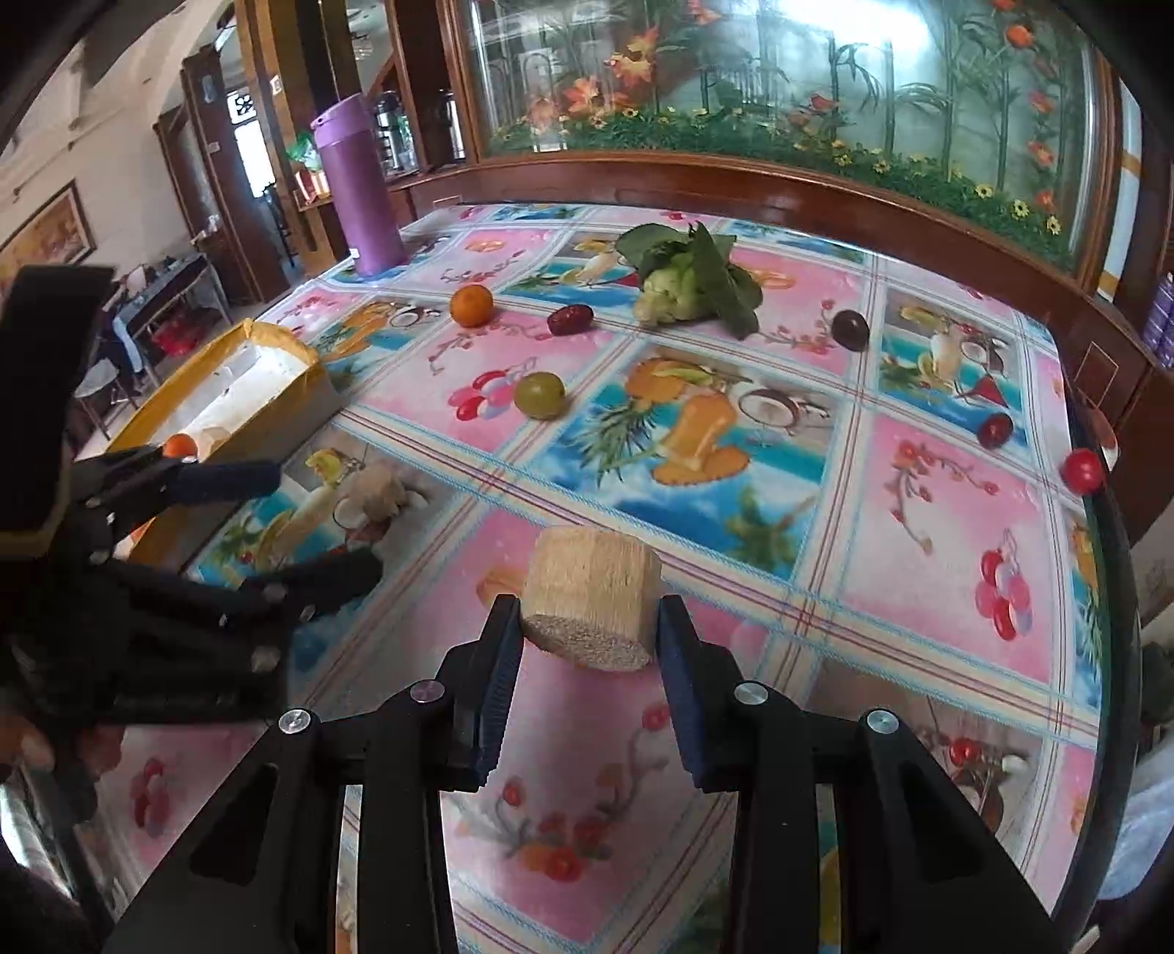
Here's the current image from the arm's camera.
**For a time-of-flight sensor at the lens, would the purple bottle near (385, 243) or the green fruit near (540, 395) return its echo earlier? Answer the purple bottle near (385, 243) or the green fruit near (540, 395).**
the green fruit

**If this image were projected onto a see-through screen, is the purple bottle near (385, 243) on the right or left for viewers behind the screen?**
right

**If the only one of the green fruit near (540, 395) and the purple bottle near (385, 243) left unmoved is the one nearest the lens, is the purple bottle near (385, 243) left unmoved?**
no

